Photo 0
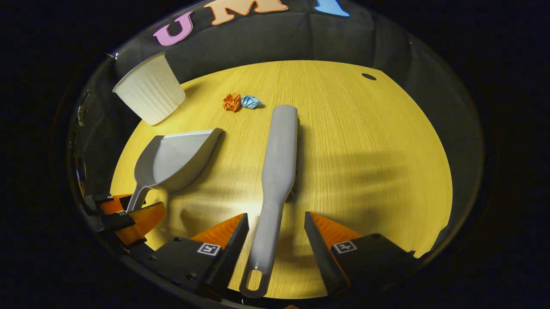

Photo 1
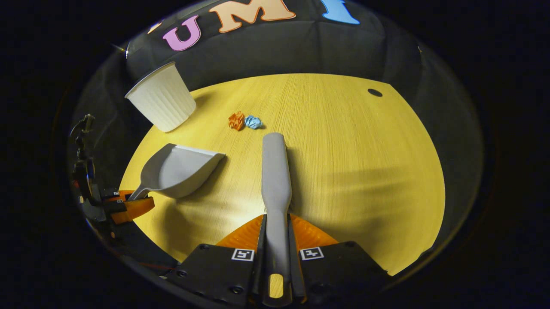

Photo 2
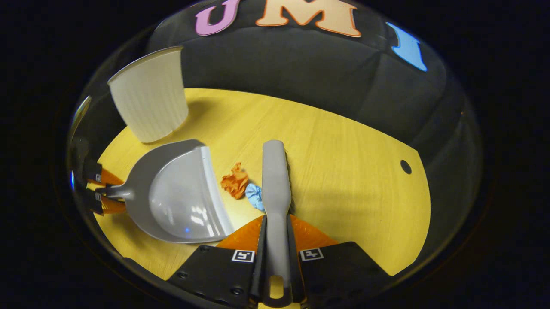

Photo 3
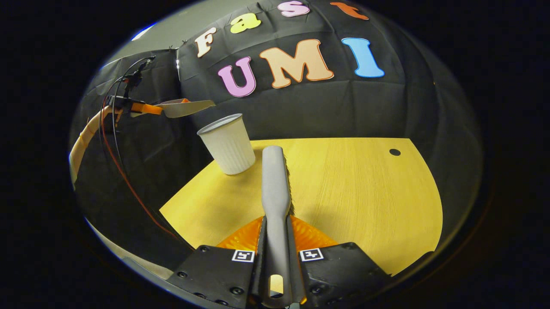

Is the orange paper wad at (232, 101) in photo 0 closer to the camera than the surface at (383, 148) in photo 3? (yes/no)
Yes
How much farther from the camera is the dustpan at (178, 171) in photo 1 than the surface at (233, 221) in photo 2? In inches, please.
3.7 in
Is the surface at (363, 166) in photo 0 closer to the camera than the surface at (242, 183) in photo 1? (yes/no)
Yes
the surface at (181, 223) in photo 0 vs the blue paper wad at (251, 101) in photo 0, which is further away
The blue paper wad at (251, 101) in photo 0
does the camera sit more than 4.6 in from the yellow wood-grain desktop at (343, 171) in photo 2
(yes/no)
Yes
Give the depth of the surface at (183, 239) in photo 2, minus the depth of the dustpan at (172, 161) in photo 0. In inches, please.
-3.6 in
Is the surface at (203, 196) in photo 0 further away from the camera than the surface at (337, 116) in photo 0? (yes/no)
No
